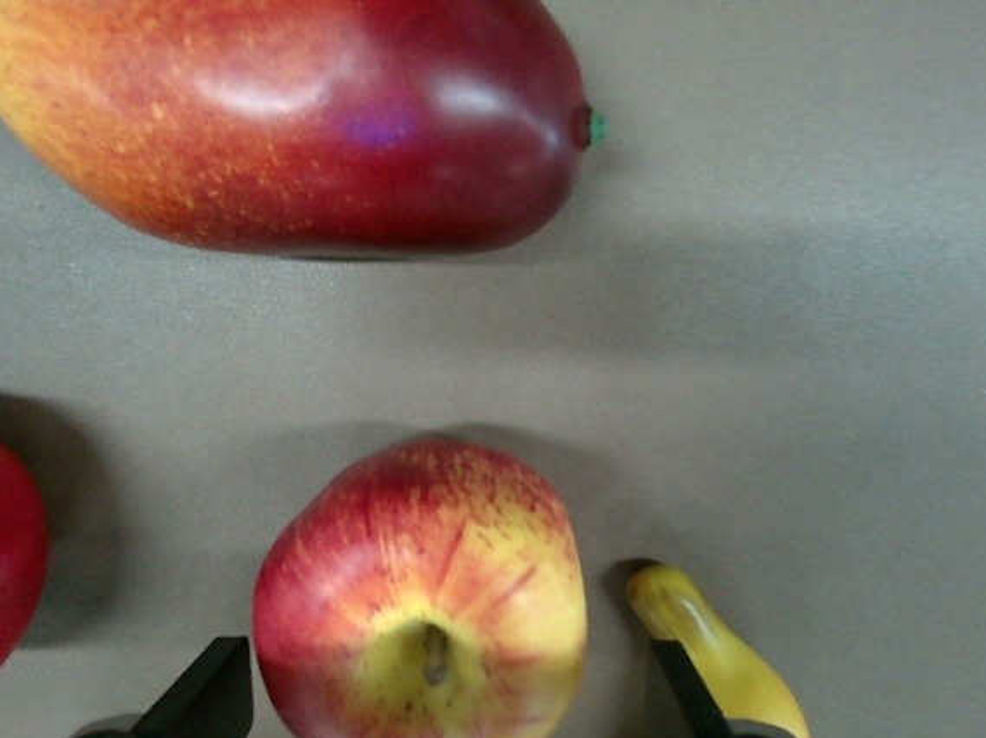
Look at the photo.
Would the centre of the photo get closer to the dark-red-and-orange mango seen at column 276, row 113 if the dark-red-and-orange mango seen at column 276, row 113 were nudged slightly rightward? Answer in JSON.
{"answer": "yes"}
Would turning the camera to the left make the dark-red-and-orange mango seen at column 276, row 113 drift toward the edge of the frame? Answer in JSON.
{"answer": "no"}
